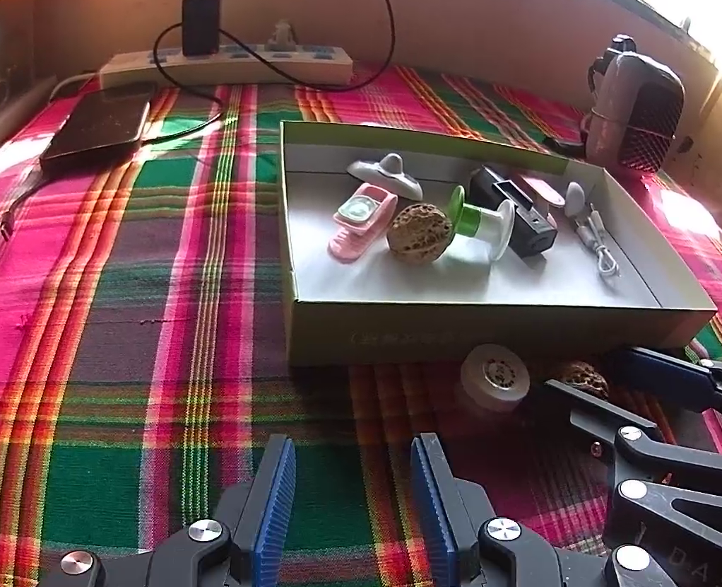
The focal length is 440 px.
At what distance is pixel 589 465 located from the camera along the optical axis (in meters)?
0.151

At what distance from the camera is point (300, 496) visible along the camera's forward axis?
12.8 cm

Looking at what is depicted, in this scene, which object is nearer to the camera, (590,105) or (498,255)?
(498,255)

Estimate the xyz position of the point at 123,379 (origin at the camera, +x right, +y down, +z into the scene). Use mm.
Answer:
(-90, 31, 145)

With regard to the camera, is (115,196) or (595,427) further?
(115,196)

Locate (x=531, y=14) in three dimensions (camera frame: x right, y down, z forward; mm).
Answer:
(230, -383, 470)

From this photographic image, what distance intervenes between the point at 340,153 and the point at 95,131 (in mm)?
180

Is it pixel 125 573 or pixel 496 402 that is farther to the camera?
pixel 496 402

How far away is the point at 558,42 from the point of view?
1.637 feet

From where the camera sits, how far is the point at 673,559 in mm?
68

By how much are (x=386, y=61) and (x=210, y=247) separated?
16.57 inches

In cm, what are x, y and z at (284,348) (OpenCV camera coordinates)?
(-3.0, 2.1, 16.8)

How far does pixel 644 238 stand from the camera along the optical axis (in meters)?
0.252

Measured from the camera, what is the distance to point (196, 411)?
0.142 metres

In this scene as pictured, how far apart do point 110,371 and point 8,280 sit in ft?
0.303

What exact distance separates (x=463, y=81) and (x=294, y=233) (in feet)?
1.389

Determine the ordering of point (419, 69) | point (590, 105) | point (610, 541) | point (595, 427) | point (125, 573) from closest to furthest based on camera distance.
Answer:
point (125, 573) < point (610, 541) < point (595, 427) < point (419, 69) < point (590, 105)

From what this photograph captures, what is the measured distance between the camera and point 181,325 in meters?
0.168

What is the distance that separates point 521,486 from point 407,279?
107mm

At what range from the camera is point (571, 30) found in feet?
1.592

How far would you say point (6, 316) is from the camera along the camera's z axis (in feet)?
0.500

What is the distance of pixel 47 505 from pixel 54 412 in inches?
1.45

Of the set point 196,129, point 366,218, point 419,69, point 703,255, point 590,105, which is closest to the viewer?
point 366,218
